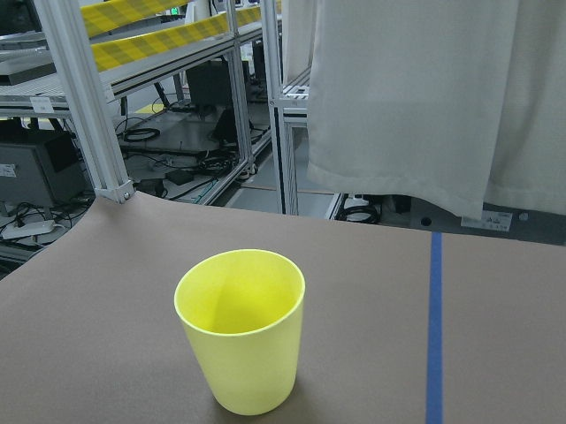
Question: What's the minimum gripper opening that fits around the yellow cup? In centimeters, please.
Answer: Approx. 6.7cm

Question: Along the viewing direction, how far away is the yellow cup? In centimeters, please.
Answer: Approx. 28.7cm

Question: How long is the yellow cup physically? In centimeters, please.
Answer: Approx. 10.3cm

